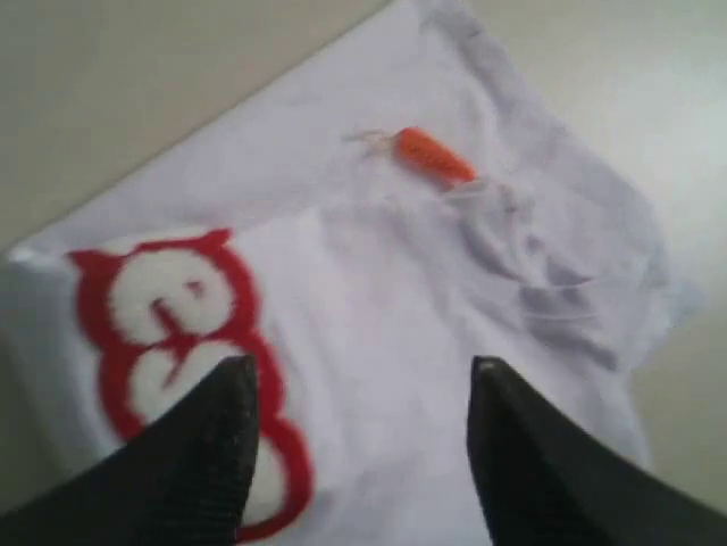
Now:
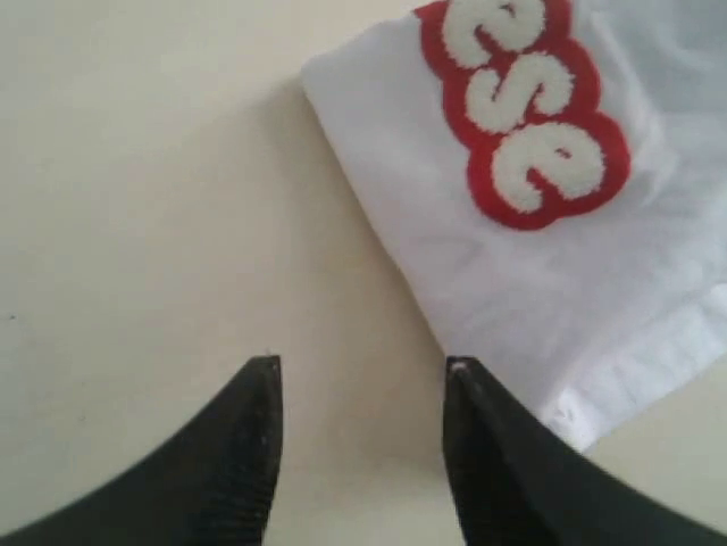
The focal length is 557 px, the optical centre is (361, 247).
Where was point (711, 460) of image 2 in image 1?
out of view
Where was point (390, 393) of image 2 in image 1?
out of view
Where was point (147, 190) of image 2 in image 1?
out of view
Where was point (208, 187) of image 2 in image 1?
out of view
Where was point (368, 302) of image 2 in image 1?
hidden
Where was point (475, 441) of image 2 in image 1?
on the gripper
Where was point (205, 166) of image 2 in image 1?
out of view
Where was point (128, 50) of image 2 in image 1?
out of view
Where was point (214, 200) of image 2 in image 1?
out of view
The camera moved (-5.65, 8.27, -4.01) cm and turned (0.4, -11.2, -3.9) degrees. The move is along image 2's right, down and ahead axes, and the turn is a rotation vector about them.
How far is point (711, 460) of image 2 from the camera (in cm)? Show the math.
Same point in image 1: out of view, so can't triangulate
Depth by eye ≈ 30.1 cm
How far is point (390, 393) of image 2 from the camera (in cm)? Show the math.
Same point in image 1: out of view, so can't triangulate
Depth by eye ≈ 29.1 cm
